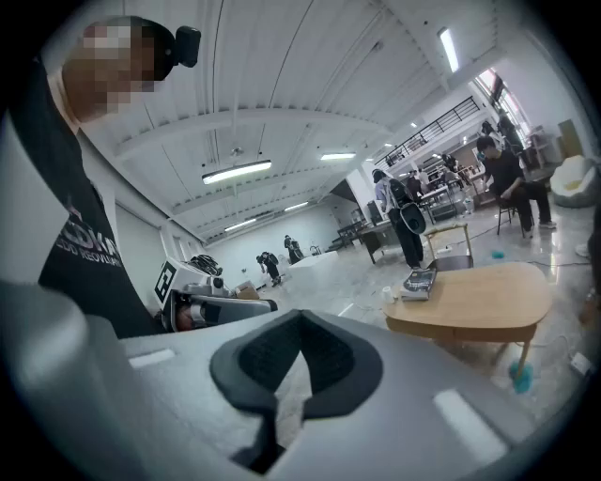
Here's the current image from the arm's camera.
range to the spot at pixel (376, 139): 3.50 metres
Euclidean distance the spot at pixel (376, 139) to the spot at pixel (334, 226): 3.25 metres
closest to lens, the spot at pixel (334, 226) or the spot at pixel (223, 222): the spot at pixel (223, 222)
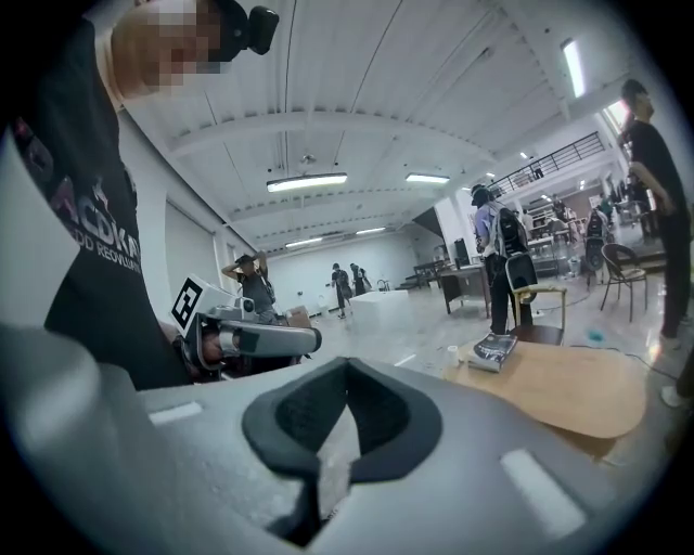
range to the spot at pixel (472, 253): 3.82 metres
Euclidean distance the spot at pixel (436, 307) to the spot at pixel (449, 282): 0.85 metres
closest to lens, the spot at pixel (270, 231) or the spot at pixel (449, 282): the spot at pixel (449, 282)
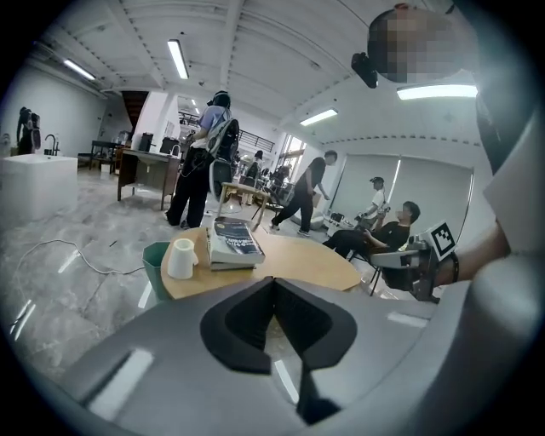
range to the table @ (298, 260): 0.64 metres
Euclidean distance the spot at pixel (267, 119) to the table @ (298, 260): 4.49 metres
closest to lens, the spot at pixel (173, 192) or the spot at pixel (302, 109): the spot at pixel (173, 192)
